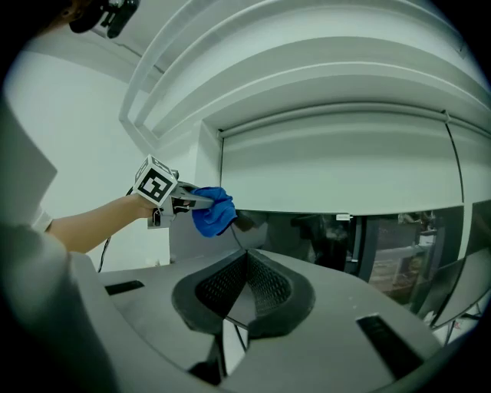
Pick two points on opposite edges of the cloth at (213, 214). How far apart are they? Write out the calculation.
True span ≈ 13.0 cm
Endpoints: (206, 188), (220, 235)
Span in pixels = sqrt((220 - 206)^2 + (235 - 188)^2) = 49 px
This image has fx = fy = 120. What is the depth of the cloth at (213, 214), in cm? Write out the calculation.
Depth = focal length * true span / span in pixels = 120 * 13.0 / 49 = 31.8 cm
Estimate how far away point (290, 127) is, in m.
0.62
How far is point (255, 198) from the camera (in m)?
0.69
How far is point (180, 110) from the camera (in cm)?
78.4
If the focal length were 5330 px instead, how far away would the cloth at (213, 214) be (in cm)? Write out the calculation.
Depth = focal length * true span / span in pixels = 5330 * 13.0 / 49 = 1414.1 cm
